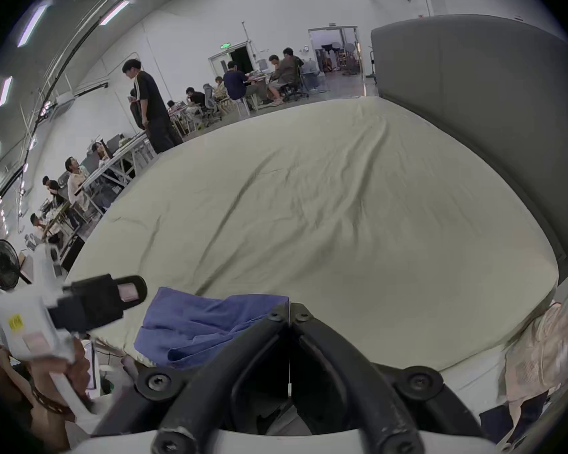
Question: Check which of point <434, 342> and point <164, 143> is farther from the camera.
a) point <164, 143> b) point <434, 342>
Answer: a

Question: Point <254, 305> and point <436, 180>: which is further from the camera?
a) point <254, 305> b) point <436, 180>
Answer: b

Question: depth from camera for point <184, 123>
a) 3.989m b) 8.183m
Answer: a

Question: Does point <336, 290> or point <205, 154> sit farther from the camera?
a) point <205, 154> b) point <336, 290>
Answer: a

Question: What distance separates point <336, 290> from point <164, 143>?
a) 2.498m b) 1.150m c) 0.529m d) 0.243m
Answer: a

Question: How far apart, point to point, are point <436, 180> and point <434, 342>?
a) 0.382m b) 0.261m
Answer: a

